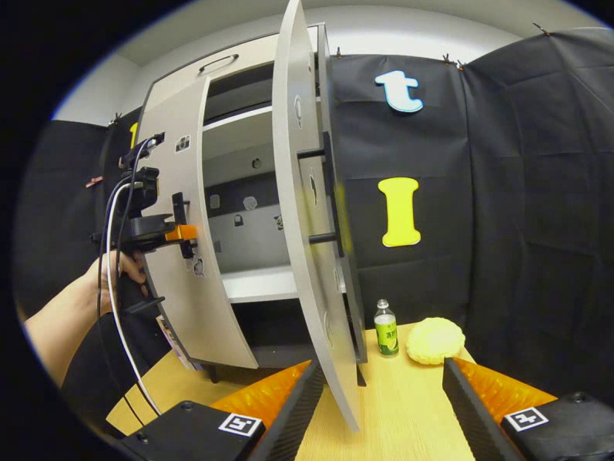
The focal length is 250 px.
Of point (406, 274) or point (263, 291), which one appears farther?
point (406, 274)

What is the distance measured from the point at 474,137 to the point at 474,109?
0.157 meters

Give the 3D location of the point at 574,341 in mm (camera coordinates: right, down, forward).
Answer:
(827, 403, 342)

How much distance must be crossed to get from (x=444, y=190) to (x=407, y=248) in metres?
0.307

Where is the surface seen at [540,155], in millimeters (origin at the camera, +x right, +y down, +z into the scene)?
(727, -323, 499)

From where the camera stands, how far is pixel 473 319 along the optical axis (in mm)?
869

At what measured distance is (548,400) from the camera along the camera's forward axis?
0.125 feet

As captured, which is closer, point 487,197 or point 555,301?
point 555,301

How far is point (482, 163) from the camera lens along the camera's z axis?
2.532 feet

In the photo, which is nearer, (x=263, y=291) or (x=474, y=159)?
(x=263, y=291)

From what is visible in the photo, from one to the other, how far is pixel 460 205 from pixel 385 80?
0.693 m

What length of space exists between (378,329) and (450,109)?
102.3 centimetres

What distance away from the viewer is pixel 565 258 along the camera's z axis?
1.435 feet

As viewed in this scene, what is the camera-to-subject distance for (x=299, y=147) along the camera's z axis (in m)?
0.247

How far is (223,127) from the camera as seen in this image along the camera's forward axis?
523 millimetres

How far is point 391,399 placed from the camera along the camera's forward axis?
1.410 ft

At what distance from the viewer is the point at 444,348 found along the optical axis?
0.491 meters

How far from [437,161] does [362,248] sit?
492 mm

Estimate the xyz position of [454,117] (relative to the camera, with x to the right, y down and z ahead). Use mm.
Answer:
(574, -576, 810)

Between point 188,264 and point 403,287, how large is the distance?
2.562 ft

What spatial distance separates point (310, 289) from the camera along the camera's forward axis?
8.72 inches
